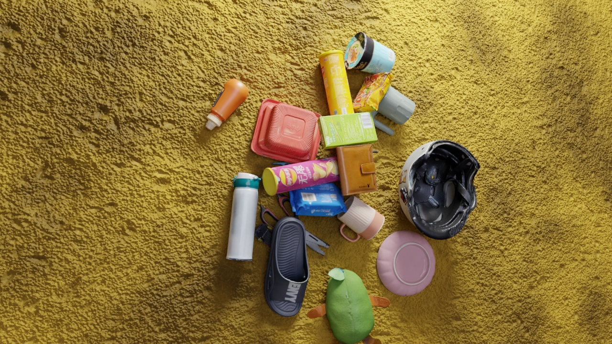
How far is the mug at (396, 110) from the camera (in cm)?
129.5
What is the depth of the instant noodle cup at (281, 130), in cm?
118.7
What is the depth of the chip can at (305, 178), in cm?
115.2
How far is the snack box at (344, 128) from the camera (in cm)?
118.5
